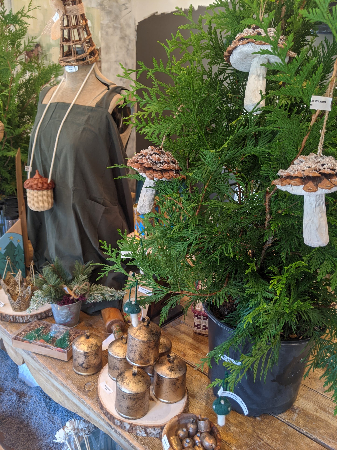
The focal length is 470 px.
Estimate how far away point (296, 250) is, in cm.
103.3
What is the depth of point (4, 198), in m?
1.881
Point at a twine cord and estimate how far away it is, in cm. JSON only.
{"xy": [65, 118], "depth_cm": 153.4}
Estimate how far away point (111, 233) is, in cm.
162.5
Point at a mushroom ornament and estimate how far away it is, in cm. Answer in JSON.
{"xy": [253, 62], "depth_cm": 89.8}
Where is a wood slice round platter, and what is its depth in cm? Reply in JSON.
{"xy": [145, 421], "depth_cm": 112.7}
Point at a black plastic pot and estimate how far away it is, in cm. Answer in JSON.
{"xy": [275, 378], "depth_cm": 108.7}
